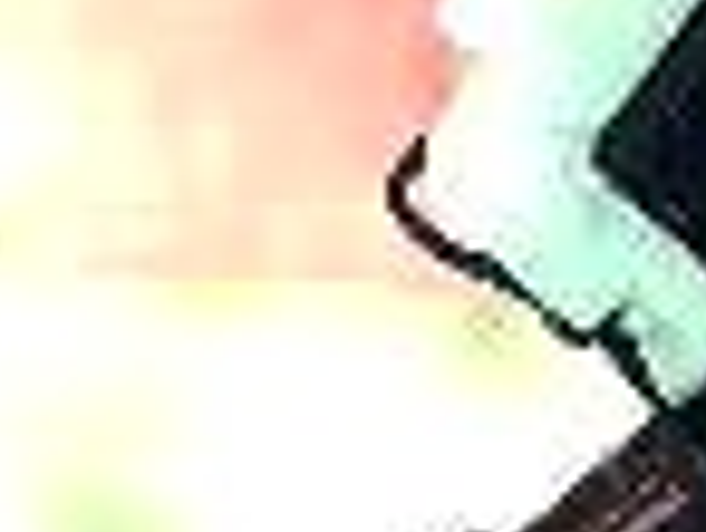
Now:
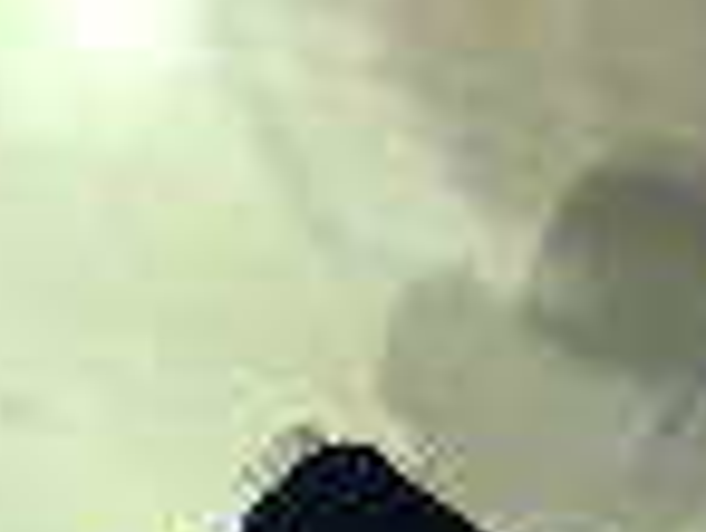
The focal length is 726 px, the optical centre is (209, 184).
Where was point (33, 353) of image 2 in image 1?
[489, 484]
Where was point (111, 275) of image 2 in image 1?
[547, 437]
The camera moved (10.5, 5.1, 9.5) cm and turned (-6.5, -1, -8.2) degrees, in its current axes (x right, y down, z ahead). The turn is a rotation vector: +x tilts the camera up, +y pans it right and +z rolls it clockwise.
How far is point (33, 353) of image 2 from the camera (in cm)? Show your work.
Match in image 1: (489, 484)
Lens distortion: too large to triangulate
Depth ~ 11.5 cm
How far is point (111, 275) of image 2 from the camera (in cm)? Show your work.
Match in image 1: (547, 437)
Lens distortion: too large to triangulate
Depth ~ 10.3 cm
